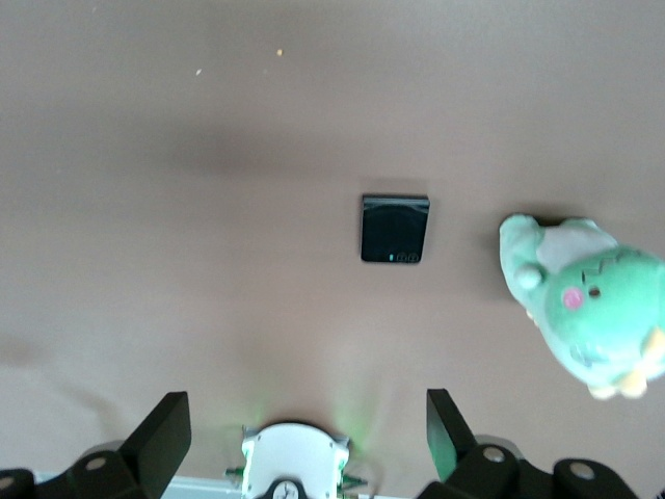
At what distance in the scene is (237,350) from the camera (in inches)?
23.12

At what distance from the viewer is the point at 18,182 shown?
45.4 centimetres

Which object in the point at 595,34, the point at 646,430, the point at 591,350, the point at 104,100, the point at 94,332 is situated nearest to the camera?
the point at 591,350

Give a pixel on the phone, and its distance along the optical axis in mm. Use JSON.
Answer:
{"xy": [395, 229], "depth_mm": 446}

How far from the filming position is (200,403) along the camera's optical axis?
0.666 metres

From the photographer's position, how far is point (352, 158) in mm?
417

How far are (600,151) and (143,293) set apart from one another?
561 mm

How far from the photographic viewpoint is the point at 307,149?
0.414 m

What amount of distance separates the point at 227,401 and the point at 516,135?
0.572 metres

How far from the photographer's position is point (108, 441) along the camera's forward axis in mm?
748

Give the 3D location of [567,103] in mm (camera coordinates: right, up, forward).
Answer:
(218, 139, 374)

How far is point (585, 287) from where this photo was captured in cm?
31.4

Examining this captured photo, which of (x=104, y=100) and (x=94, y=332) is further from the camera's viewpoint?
(x=94, y=332)

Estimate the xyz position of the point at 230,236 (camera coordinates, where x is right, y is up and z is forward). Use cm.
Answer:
(-12.5, 1.7, 47.8)

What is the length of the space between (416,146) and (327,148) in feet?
0.293

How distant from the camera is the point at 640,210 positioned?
42.7 cm

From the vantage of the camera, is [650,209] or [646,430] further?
[646,430]

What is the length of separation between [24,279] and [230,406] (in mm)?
353
